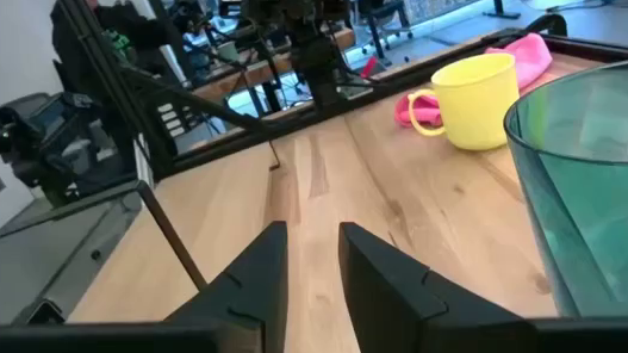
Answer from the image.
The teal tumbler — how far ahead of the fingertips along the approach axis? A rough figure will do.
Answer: 7 cm
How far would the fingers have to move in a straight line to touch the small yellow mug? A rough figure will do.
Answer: 38 cm
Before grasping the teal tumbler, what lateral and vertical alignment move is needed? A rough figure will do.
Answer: 13 cm to the right, 1 cm up
